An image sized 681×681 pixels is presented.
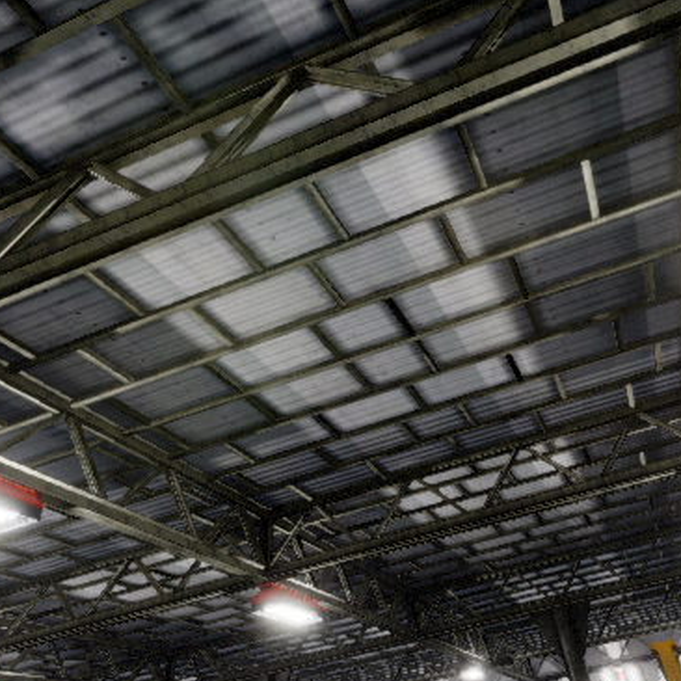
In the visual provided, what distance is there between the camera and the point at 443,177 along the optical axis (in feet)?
17.4

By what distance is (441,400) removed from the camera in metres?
8.81

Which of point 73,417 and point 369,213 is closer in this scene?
point 369,213

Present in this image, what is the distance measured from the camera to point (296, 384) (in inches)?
318

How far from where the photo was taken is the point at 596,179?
5.41 meters

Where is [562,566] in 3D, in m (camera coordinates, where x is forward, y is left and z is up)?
(17.23, -6.27, -6.13)

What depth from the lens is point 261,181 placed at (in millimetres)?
3735

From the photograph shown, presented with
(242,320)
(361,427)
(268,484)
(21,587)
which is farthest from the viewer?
(21,587)

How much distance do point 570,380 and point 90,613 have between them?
964 centimetres

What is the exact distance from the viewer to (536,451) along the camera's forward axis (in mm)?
9754

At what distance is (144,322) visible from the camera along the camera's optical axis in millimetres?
6648

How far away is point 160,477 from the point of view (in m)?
10.0

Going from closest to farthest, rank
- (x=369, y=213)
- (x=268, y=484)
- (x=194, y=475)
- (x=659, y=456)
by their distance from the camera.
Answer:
(x=369, y=213) < (x=194, y=475) < (x=268, y=484) < (x=659, y=456)

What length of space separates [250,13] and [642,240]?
4.73 m

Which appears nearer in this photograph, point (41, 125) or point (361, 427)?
point (41, 125)

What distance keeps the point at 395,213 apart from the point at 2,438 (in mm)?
6243

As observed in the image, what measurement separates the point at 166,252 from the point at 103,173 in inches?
52.2

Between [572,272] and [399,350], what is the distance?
2342 mm

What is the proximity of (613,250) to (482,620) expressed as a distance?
41.7 ft

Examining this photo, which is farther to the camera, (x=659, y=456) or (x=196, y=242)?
(x=659, y=456)

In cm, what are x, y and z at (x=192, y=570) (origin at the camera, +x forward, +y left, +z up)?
(1170, 255, -396)

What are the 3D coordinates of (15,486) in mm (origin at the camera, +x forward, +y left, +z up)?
(6976, 3382, -1459)

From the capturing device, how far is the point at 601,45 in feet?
9.98
